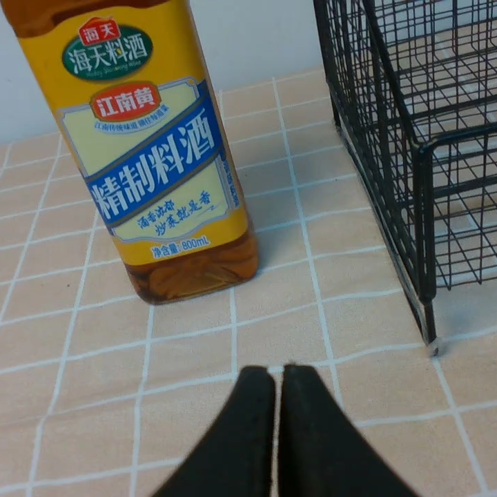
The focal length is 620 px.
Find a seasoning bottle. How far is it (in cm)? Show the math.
Pixel: (151, 138)
Edge pixels: (72, 155), (219, 113)
Span in pixels = sqrt((219 - 72)^2 + (155 - 113)^2) = 153 px
True span: about 7.8 cm
Depth = focal length * true span / span in pixels = 620 * 7.8 / 153 = 31.6 cm
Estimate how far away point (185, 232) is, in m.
0.357
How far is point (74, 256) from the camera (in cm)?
44.5
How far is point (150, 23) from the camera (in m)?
0.281
